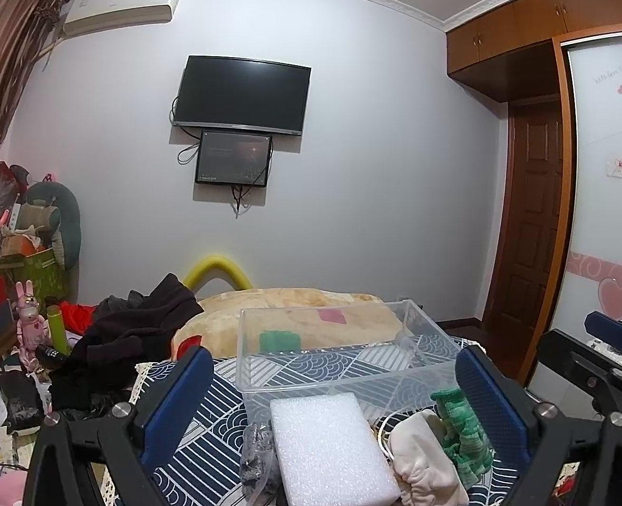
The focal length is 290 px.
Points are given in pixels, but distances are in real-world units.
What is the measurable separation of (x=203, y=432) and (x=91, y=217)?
64.89 inches

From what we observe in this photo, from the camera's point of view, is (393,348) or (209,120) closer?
(393,348)

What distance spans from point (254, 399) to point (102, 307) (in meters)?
0.938

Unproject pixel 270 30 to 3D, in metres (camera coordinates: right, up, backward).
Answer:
(-0.277, 1.359, -1.401)

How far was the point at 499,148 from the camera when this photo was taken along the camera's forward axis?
200.3 cm

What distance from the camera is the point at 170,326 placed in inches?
29.92

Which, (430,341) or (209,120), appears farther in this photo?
(209,120)

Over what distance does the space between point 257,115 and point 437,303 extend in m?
1.848

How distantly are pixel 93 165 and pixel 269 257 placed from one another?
48.25 inches

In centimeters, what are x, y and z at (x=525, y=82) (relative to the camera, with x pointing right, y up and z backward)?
(150.5, 127.0, -141.0)

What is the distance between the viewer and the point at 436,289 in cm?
209.1

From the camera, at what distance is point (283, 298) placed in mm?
972

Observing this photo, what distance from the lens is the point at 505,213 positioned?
2003 millimetres

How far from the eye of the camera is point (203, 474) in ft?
0.659

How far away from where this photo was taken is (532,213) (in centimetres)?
172.5

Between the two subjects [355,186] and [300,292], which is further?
[355,186]

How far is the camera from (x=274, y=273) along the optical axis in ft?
5.651

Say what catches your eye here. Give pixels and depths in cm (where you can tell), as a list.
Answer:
- green knitted doll (463,433): 18.8 cm
- dark crumpled bag (256,462): 18.6 cm
- cream drawstring pouch (425,462): 16.6 cm
- blue wave-pattern cloth (192,462): 21.3 cm
- empty clear plastic bin (339,352)
- beige blanket (296,310): 39.7 cm
